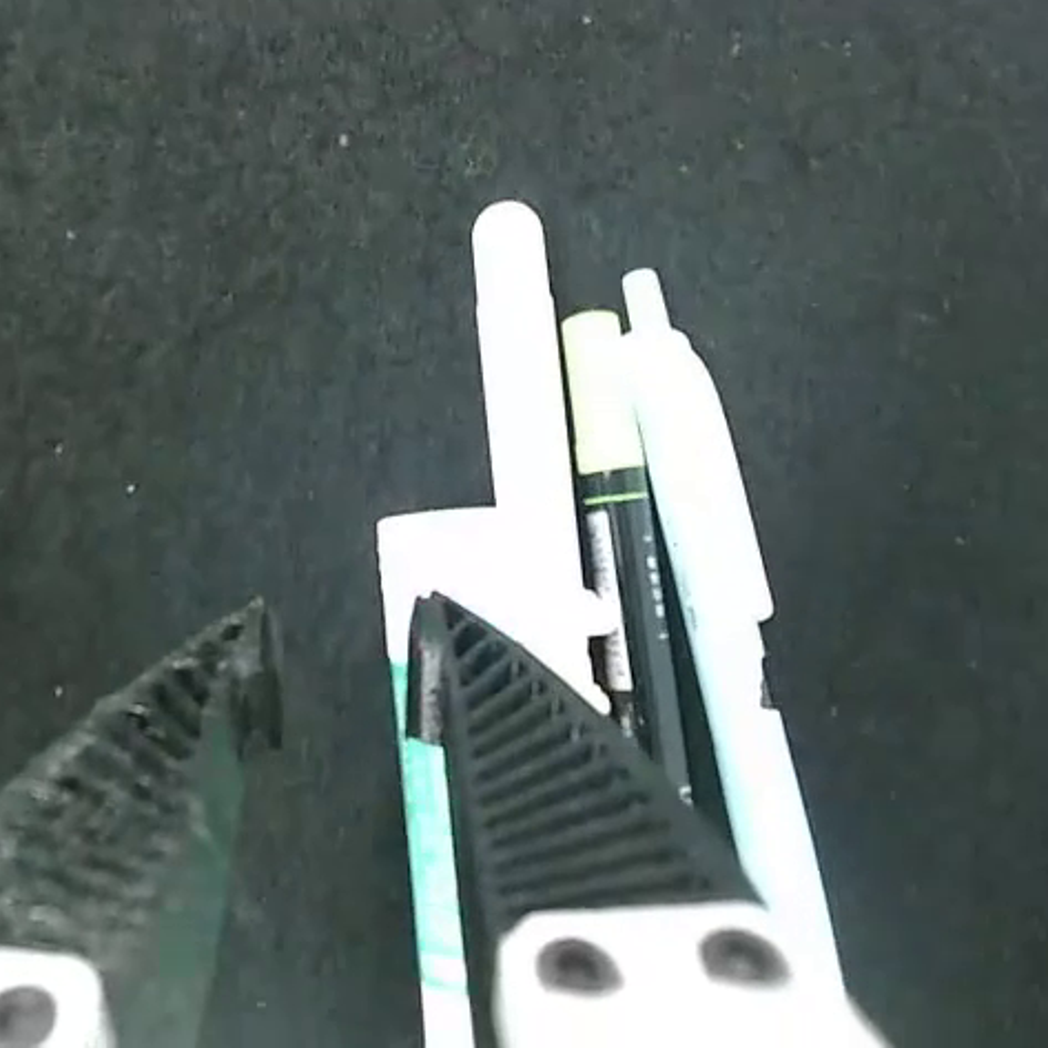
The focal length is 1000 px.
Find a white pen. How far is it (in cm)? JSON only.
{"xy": [710, 532], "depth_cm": 16.4}
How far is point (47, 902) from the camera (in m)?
0.086
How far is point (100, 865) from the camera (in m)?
0.091
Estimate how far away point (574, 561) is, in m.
0.164
